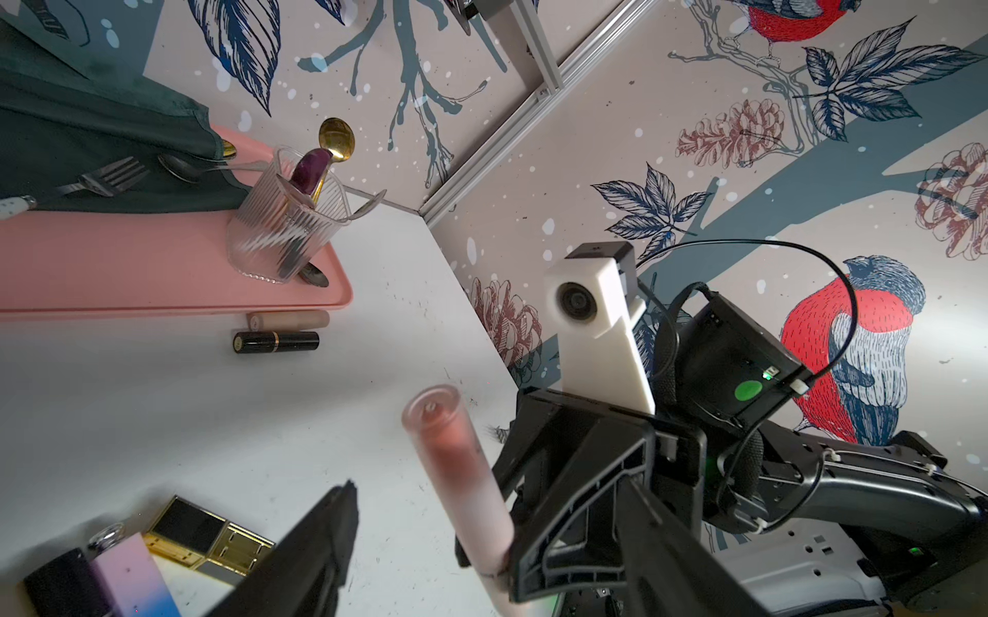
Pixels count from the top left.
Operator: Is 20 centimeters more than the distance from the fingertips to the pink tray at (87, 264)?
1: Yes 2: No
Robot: 2
